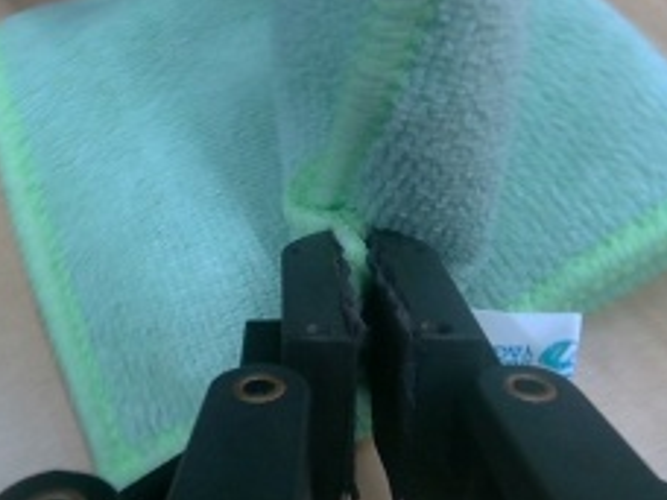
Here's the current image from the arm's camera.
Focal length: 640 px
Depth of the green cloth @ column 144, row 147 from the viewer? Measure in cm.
13.0 cm
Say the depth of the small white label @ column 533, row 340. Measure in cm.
9.5 cm
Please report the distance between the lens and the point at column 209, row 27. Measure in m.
0.152 m
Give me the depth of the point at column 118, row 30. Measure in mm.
154 mm
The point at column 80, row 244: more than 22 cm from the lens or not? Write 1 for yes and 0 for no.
0
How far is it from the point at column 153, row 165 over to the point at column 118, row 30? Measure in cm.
4.9 cm
